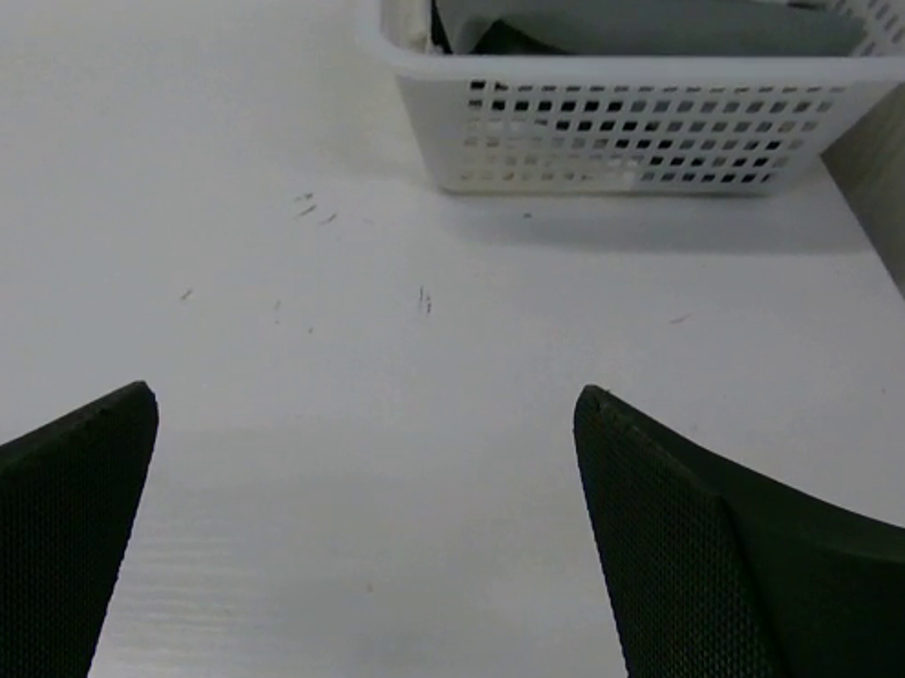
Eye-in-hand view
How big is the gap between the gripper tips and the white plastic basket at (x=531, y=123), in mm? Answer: 220 mm in a straight line.
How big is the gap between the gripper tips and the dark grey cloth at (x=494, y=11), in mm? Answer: 224 mm in a straight line.
